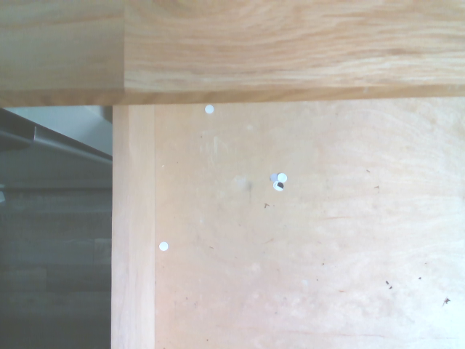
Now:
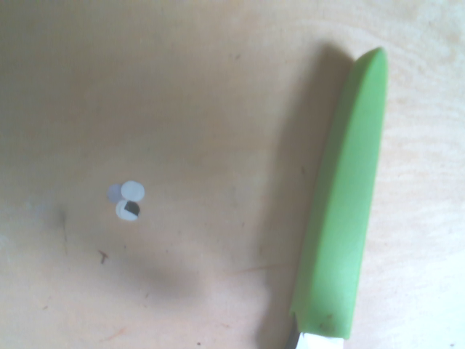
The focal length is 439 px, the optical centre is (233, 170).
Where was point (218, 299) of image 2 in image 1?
[316, 230]
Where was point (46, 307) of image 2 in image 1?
[238, 226]
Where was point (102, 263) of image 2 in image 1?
[265, 208]
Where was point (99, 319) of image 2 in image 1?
[262, 234]
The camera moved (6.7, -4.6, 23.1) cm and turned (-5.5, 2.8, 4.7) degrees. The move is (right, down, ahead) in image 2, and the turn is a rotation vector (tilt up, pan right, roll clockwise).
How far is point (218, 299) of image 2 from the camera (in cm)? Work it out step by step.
Match in image 1: (316, 230)
Lens distortion: small
With the camera's turn undone = (316, 230) rotated by (5.5, -2.8, -4.7) degrees = (296, 181)
Parallax in y = 181 - 299 = -118 px
Pixels from centre = 181 - 170 = 11 px
Depth = (focal length * move down - pixels from centre * move ahead) / parallax = (439 * (-4.6) - 11 * 23.1) / (-118) = (-2019.4 - 254.1) / (-118) = -2273.5 / (-118) = 19.3 cm
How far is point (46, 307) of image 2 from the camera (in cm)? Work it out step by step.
Match in image 1: (238, 226)
Lens distortion: small
With the camera's turn undone = (238, 226) rotated by (5.5, -2.8, -4.7) degrees = (219, 184)
Parallax in x = 219 - 46 = 173 px
Pixels from centre = 219 - 233 = -14 px
Depth = (focal length * move right - pixels from centre * move ahead) / parallax = (439 * 6.7 - (-14) * 23.1) / 173 = (2941.3 - (-323.4)) / 173 = 3264.7 / 173 = 18.9 cm
